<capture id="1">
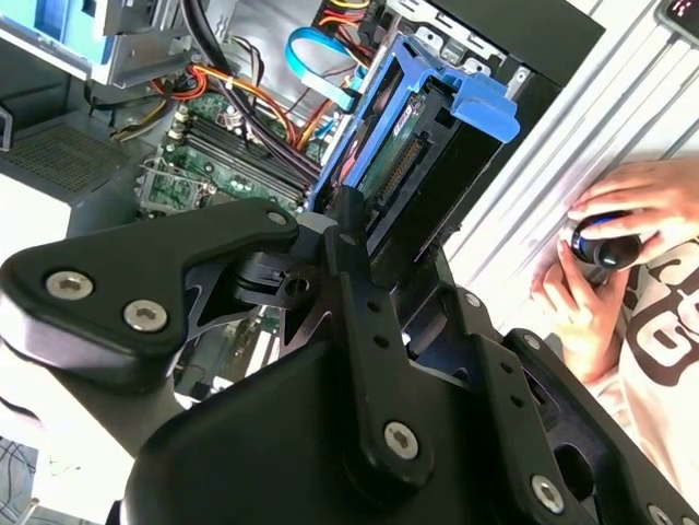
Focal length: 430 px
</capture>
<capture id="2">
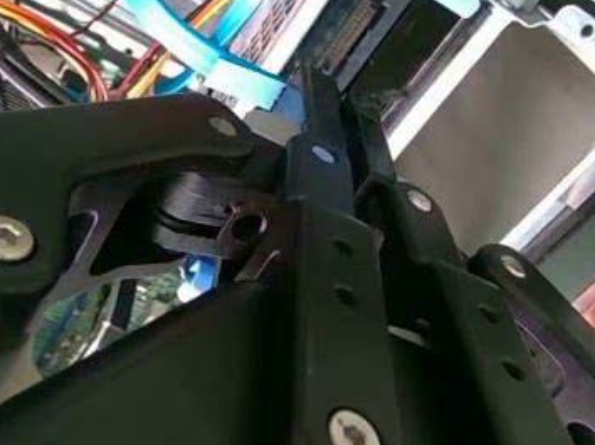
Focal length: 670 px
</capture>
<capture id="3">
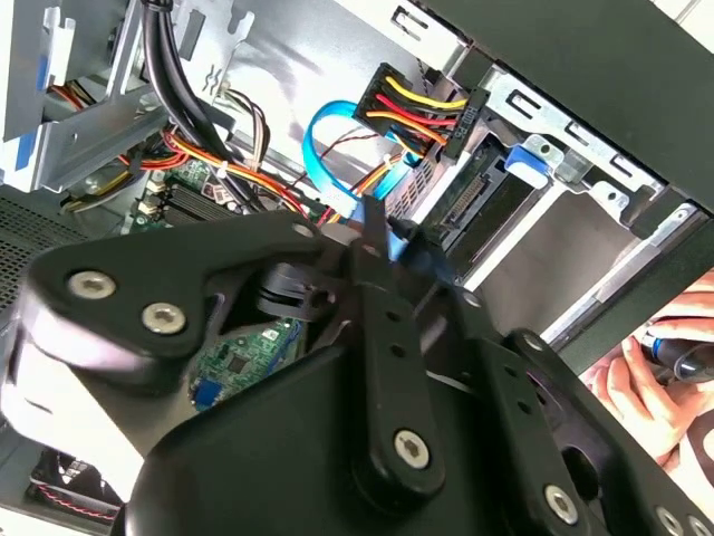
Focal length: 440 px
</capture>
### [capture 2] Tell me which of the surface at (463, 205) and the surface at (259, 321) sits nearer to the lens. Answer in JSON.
{"result": "surface at (259, 321)"}

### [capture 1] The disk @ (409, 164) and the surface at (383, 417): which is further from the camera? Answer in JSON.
{"result": "disk @ (409, 164)"}

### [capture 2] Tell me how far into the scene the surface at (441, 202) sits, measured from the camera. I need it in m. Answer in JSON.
{"result_m": 0.259}

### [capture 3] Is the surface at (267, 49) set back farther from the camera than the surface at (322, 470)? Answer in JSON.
{"result": true}

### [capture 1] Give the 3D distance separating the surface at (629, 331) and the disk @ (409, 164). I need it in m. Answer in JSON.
{"result_m": 0.570}

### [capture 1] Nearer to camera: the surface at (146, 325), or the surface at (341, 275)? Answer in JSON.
{"result": "surface at (146, 325)"}

